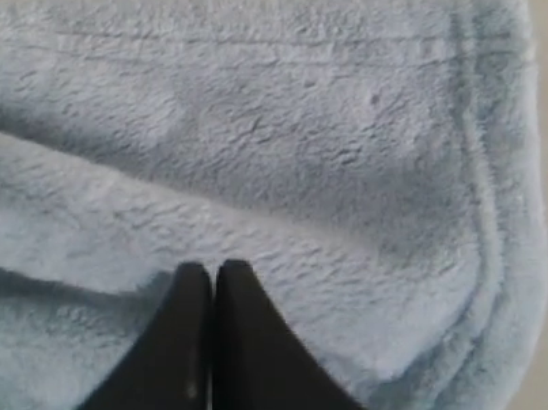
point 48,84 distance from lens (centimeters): 19.2
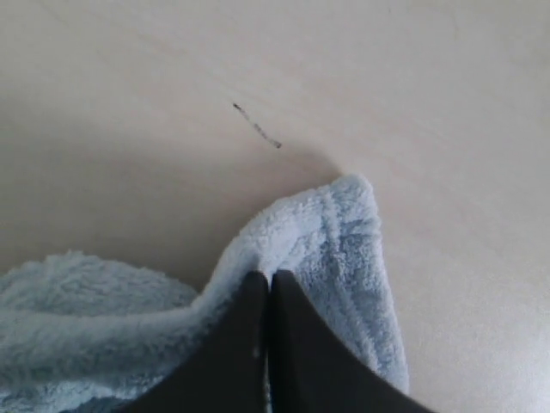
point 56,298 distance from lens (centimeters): 12.0
